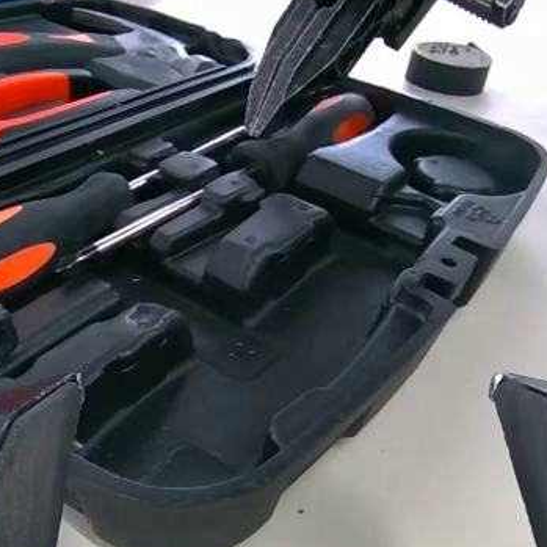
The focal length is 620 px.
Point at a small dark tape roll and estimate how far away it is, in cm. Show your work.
Location: (447, 66)
Edge pixels: (409, 57), (487, 75)
Size in the image = √((487 − 409)² + (75 − 57)²) = 80 px
Actual size ≈ 5.0 cm
Depth = focal length × actual size / size in the image = 620 × 5.0 / 80 = 38.8 cm
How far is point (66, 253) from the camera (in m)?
0.20
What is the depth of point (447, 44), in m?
0.41
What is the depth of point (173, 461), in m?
0.15
